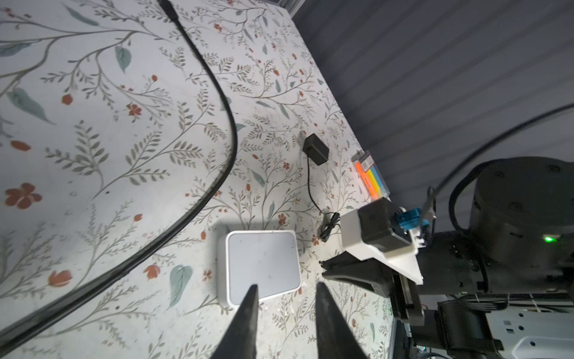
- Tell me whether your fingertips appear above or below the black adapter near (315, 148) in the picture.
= Below
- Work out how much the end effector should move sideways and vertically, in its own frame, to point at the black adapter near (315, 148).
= 5.9 centimetres right, 3.5 centimetres down
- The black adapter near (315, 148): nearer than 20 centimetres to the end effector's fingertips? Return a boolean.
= False
